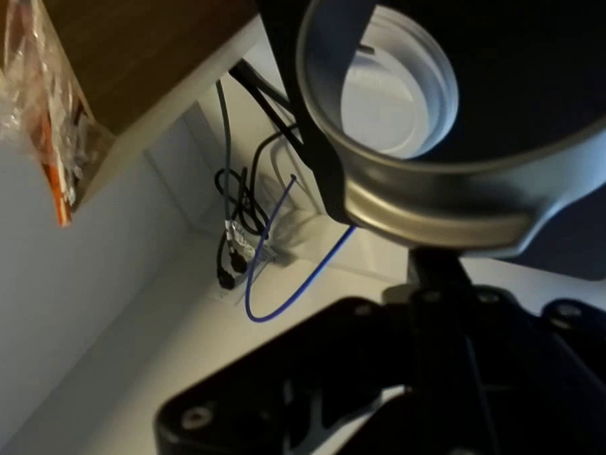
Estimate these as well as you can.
Comparing the wooden box at pixel (158,45) with the white round lid at pixel (388,105), the object at greater depth is the wooden box.
The point at (54,251) is at a depth of 85.2 centimeters.
The distance from the camera to the point at (300,277) comes out to 93.2 centimeters.
Between the point at (529,195) and the point at (173,435), the nearer to the camera turns out to be the point at (173,435).
The point at (125,238) sits 96.5 centimeters from the camera.
Depth-wise, of the point at (350,87) and the point at (208,305), the nearer is the point at (350,87).
